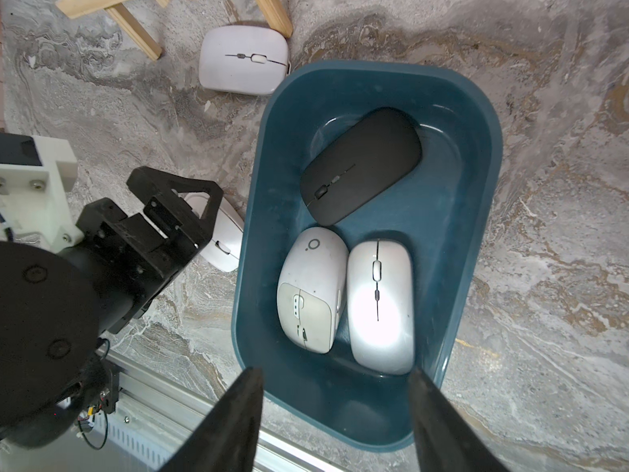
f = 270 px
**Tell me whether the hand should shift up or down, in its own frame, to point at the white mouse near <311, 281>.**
It's down in the gripper's frame.

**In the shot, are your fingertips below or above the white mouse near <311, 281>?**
In the shot, the fingertips are below the white mouse near <311, 281>.

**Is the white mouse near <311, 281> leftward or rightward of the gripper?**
Left for the white mouse near <311, 281>.

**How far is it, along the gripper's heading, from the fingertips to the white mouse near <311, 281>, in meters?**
Approx. 0.126 m.

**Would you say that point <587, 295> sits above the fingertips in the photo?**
Yes.

